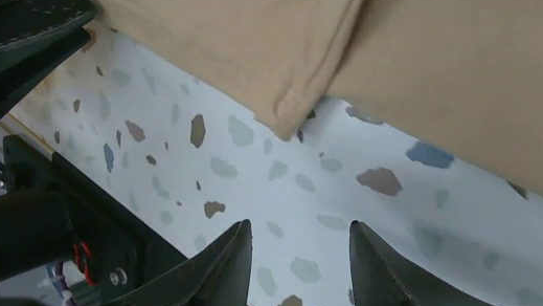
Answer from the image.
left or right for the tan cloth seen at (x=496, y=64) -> The answer is right.
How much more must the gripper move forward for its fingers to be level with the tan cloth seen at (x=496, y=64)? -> Around 4.3 centimeters forward.
